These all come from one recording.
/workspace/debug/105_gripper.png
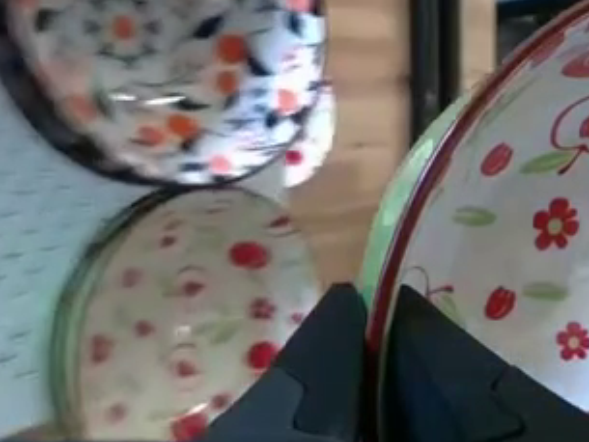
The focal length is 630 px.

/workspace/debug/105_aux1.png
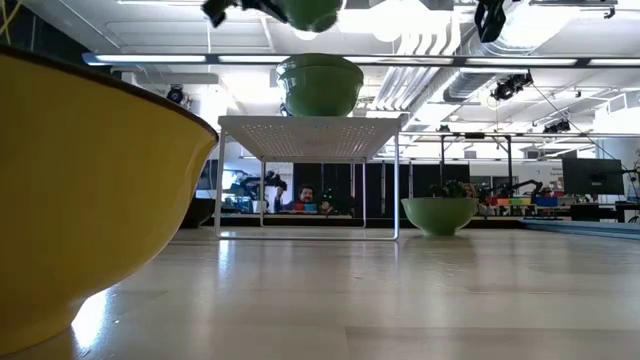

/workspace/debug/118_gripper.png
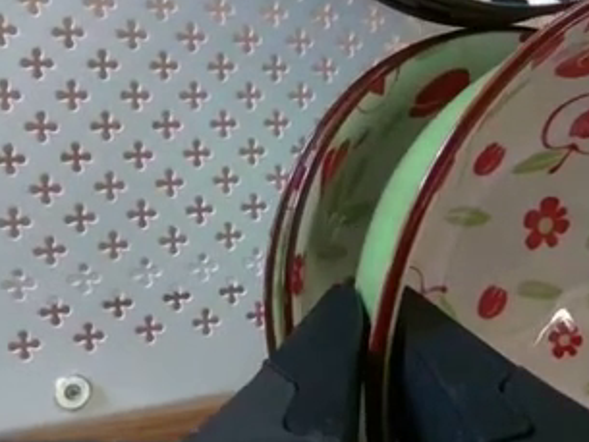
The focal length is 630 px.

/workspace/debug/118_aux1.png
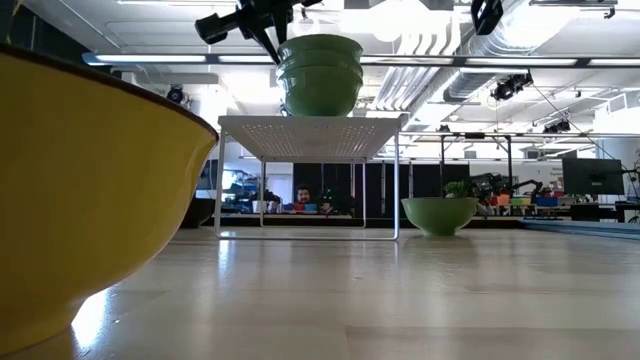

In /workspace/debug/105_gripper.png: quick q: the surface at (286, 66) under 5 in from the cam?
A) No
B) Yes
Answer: A
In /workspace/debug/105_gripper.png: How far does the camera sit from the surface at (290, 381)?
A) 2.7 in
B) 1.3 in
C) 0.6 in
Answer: A
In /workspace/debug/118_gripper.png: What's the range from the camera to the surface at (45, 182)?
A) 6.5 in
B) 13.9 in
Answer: A
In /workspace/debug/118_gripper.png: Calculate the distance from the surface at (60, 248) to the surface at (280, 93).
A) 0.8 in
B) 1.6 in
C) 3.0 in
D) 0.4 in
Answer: C
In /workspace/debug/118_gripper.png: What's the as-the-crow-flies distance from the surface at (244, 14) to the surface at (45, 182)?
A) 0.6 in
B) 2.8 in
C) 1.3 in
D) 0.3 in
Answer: B
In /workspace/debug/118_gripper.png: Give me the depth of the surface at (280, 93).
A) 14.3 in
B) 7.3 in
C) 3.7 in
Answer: B
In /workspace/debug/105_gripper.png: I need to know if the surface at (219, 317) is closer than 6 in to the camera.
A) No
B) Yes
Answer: A
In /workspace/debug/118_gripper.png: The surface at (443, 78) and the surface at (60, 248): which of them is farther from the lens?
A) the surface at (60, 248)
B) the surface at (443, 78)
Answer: A
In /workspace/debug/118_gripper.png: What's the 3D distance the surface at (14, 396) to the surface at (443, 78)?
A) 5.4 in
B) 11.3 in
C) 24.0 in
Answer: A
